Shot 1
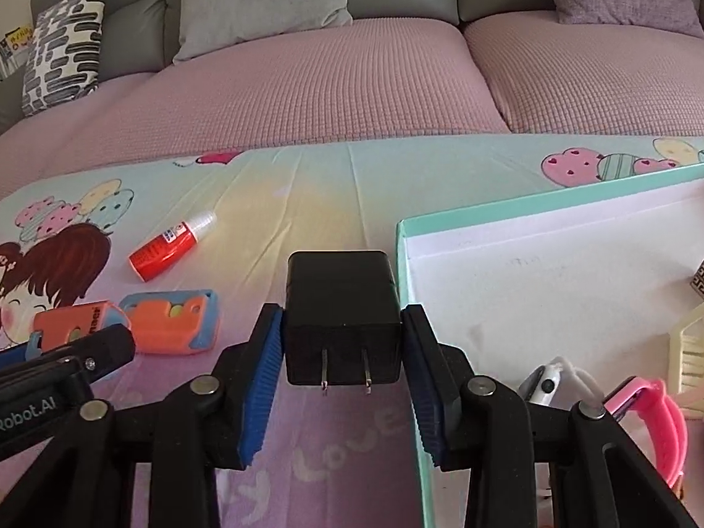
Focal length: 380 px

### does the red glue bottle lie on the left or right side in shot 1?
Left.

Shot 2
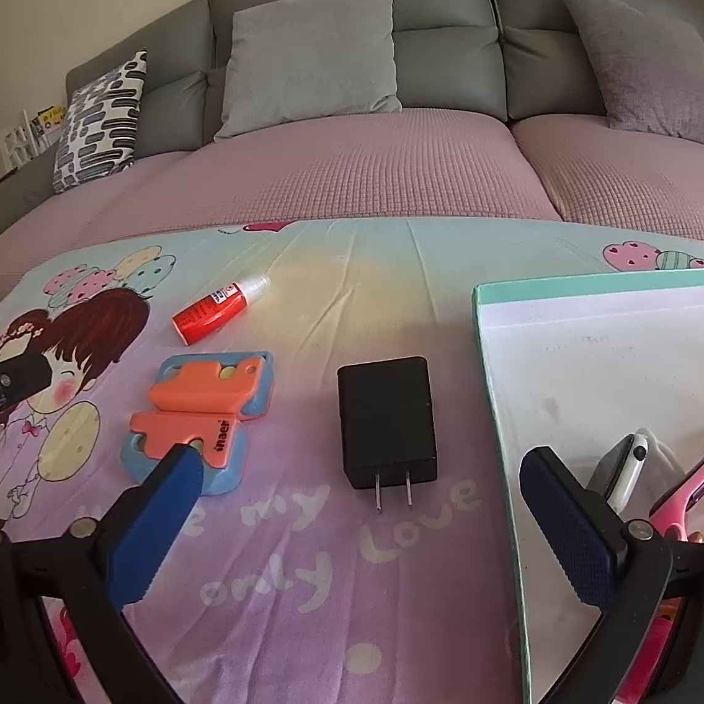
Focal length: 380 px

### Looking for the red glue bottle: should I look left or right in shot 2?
Left.

